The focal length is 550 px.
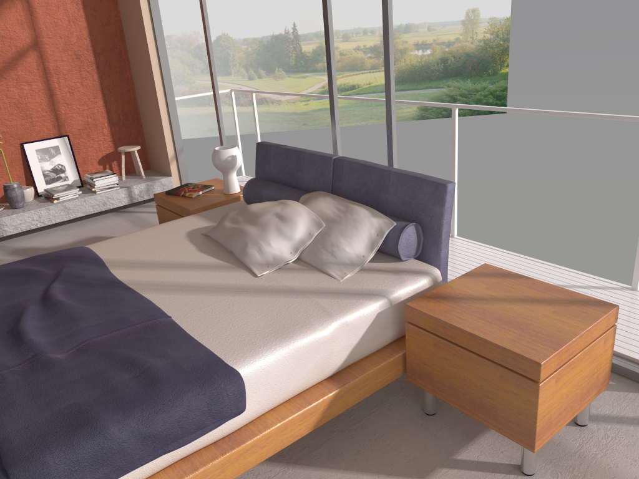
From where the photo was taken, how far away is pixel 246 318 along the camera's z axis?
2.32 m

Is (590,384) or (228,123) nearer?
(590,384)

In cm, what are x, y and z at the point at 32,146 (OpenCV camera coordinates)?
(-290, -94, 559)

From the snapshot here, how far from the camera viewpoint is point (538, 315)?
2162 millimetres

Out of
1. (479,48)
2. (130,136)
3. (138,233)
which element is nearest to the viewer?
(138,233)

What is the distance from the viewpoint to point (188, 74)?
22.0 meters

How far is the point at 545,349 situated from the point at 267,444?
107 cm

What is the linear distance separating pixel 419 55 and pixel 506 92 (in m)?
3.84

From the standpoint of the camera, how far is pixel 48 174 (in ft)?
18.7

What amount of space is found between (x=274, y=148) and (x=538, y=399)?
2365mm

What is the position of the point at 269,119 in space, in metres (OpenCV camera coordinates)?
(-2.02, -4.90, 22.56)

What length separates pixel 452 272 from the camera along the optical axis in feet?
12.1

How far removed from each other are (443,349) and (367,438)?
1.79 feet

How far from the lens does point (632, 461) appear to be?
7.13 feet

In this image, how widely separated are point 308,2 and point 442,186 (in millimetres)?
20283

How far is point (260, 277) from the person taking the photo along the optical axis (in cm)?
269

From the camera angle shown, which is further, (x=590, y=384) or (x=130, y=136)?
(x=130, y=136)

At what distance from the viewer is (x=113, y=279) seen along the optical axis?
280 cm

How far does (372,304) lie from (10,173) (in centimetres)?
468

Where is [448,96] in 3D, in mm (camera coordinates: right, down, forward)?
(5159, -5709, 22155)

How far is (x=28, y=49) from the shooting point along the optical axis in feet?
17.7

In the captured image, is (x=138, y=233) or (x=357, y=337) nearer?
(x=357, y=337)

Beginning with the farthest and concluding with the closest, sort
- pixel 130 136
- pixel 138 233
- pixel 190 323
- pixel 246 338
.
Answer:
pixel 130 136, pixel 138 233, pixel 190 323, pixel 246 338
